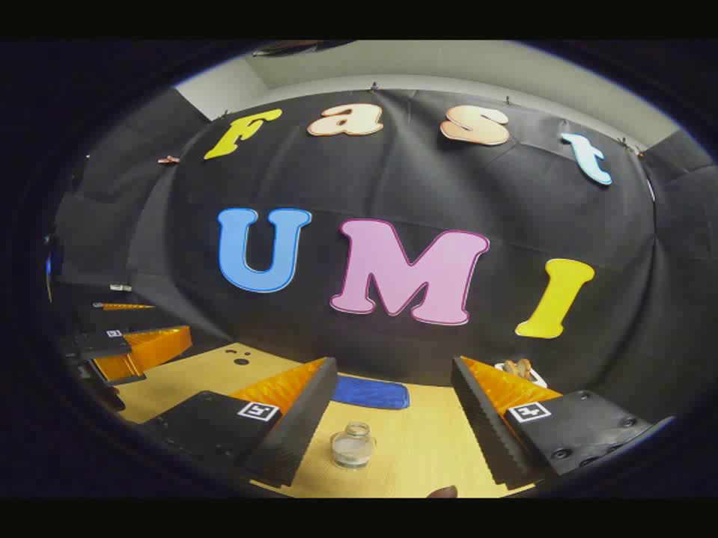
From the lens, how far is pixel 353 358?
2.446 feet

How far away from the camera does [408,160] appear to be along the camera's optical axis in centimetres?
66.5

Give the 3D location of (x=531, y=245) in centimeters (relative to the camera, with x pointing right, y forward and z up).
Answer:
(51.5, 61.5, 9.5)

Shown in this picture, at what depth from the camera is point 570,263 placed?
58.9 cm

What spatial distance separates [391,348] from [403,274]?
265 mm

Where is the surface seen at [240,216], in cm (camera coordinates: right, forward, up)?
(-40.9, 76.5, 21.1)

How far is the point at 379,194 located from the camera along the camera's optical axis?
0.69 metres

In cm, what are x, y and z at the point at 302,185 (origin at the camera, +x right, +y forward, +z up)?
(-18.7, 74.1, 30.7)

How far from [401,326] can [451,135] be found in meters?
0.71

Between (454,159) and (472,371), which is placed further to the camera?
(454,159)

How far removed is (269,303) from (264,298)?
2.5cm

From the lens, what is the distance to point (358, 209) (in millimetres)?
710

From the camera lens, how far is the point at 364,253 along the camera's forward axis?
695 millimetres

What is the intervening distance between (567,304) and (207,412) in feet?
3.04

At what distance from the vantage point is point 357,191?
70.8 centimetres

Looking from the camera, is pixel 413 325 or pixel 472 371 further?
pixel 413 325

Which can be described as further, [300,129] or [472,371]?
[300,129]

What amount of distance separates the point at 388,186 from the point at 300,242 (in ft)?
1.06

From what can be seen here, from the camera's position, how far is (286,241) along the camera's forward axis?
0.75 metres

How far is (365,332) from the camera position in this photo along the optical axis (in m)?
0.73

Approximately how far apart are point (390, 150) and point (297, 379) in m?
0.75
